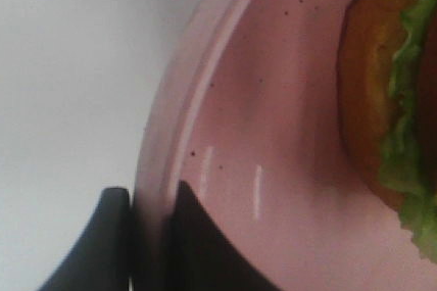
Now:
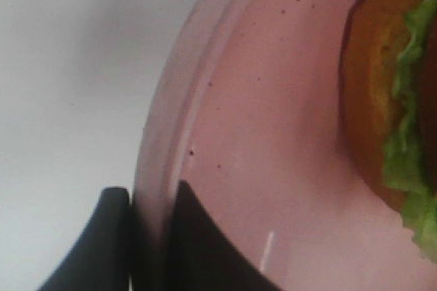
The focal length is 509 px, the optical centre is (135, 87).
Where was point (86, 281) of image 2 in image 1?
on the gripper
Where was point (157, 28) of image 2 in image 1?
[25, 34]
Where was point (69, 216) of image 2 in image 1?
[3, 259]
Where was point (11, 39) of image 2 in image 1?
out of view
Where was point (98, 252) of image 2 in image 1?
on the gripper
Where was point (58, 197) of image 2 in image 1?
out of view
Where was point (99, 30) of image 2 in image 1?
out of view
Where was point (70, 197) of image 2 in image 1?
out of view
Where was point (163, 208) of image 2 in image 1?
on the gripper
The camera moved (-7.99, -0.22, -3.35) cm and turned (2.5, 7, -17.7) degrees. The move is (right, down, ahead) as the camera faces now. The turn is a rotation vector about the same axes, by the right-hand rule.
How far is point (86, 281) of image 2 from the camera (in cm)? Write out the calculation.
Same point in image 1: it moves with the camera, so can't triangulate
Estimated depth ~ 7.5 cm
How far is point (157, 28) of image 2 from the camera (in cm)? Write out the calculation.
Same point in image 1: (25, 34)
Lens distortion: small
Without the rotation = (25, 34) rotated by (-2.5, -7, 17.7) degrees = (-22, 13)
Shift in x = -22 - 157 = -179 px
Pixels from centre = -22 - 135 = -157 px
Depth = (focal length * move right - pixels from centre * move ahead) / shift = (509 * (-7.99) - (-157) * (-3.35)) / (-179) = (-4066.91 - 525.95) / (-179) = -4592.86 / (-179) = 25.7 cm
